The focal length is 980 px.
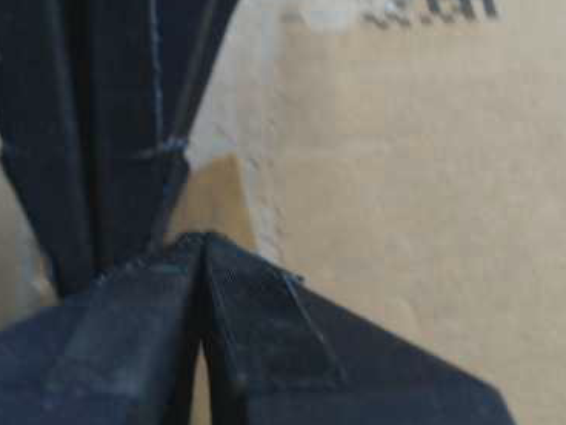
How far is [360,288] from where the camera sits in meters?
0.196

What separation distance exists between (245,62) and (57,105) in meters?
0.111

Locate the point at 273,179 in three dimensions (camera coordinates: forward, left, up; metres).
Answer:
(0.212, 0.002, 0.007)

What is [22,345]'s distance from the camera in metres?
0.086

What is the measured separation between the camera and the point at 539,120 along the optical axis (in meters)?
0.215

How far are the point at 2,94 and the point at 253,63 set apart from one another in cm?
11.4

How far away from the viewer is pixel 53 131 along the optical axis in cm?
12.2

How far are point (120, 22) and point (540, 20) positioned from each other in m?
0.140

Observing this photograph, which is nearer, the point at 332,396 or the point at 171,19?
the point at 332,396

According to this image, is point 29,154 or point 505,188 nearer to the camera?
point 29,154

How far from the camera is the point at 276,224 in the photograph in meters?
0.206

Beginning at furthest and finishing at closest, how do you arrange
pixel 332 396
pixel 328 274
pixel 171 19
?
pixel 328 274 → pixel 171 19 → pixel 332 396

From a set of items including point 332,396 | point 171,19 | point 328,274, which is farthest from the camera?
point 328,274

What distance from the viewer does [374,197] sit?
208 millimetres

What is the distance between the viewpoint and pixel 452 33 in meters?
0.230

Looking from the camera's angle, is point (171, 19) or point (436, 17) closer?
point (171, 19)

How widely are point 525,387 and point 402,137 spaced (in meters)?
0.061

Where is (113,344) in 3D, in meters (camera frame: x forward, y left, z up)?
(0.087, 0.015, -0.012)

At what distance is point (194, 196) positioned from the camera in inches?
8.29

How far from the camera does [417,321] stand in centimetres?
19.1

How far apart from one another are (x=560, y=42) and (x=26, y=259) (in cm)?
12.8

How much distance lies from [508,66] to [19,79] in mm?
134

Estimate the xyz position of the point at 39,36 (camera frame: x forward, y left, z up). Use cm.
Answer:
(11.6, 2.9, 2.1)
